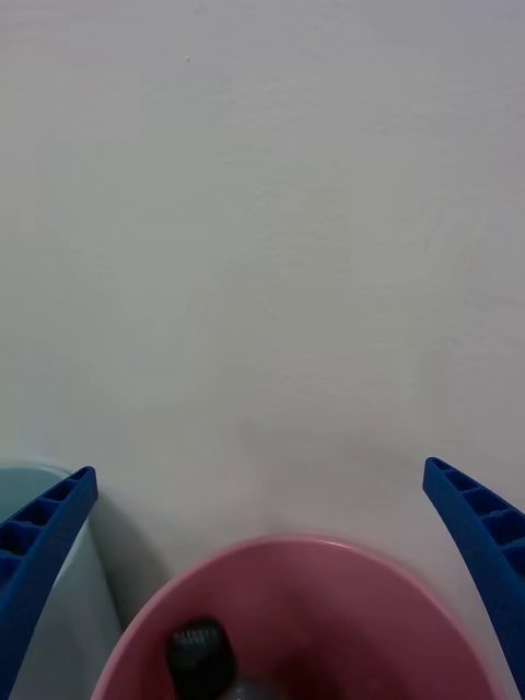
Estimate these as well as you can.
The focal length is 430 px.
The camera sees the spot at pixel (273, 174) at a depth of 187 millimeters.
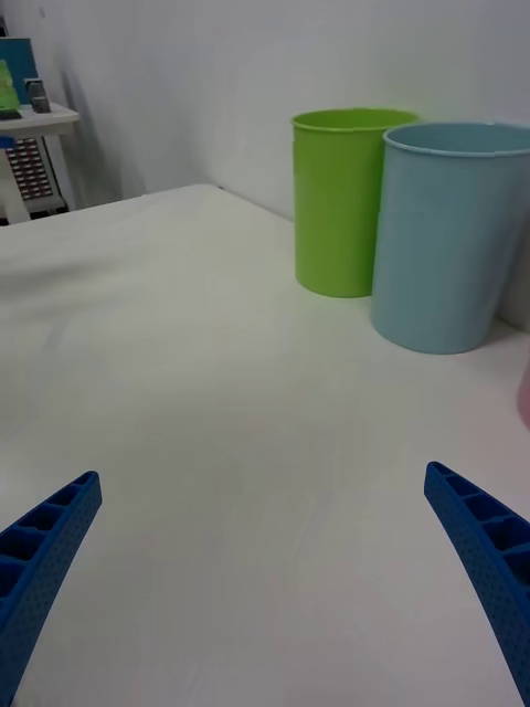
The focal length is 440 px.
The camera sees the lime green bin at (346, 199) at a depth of 530 millimeters.
